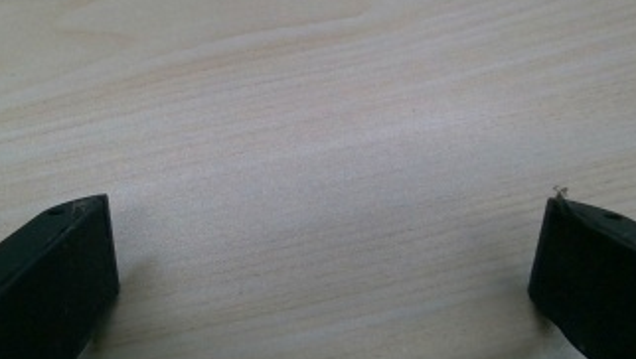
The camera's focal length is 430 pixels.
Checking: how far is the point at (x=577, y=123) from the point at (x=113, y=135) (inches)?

5.1

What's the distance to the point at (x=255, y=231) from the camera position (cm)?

10.6

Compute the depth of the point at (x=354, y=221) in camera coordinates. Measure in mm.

108

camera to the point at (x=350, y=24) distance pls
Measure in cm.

13.9

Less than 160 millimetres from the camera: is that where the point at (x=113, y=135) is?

Yes

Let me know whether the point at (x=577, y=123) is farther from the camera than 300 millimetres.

No

